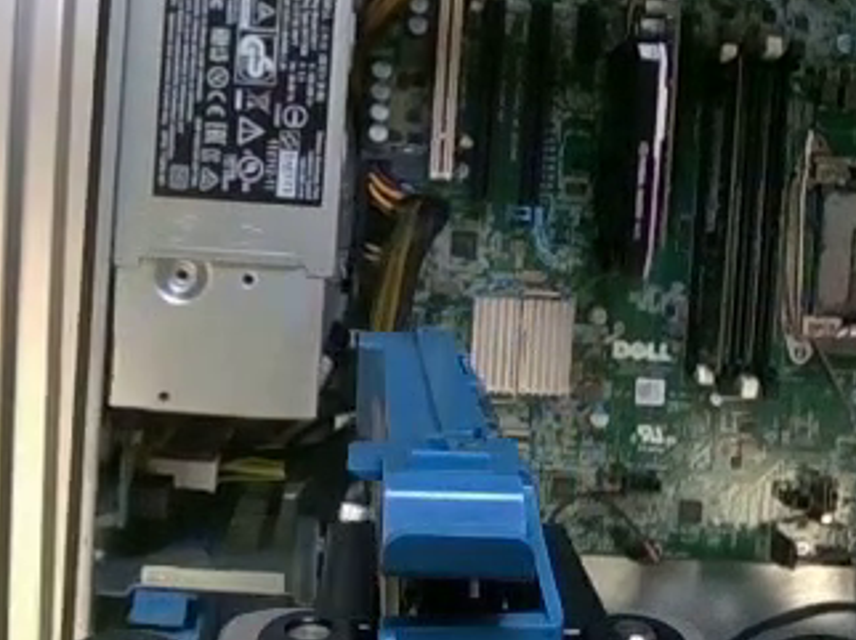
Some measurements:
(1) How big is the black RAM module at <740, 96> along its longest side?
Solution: It comes to about 15.0 centimeters.
